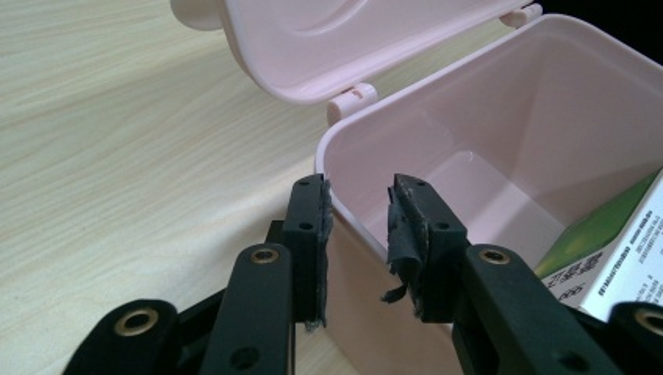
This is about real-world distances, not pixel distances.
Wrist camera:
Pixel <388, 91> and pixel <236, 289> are 310 mm apart.
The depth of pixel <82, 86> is 274 mm.
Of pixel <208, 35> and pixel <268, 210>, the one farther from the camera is pixel <208, 35>.
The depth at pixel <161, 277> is 203 mm.
